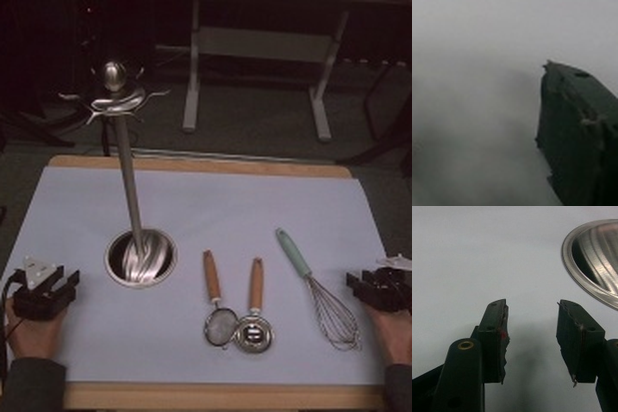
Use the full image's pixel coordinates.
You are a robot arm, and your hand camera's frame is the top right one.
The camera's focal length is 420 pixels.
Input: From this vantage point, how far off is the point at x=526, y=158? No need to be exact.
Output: 15 cm.
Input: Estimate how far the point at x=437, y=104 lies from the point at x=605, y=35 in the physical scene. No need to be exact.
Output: 7 cm.
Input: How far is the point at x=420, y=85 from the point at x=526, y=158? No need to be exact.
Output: 4 cm.
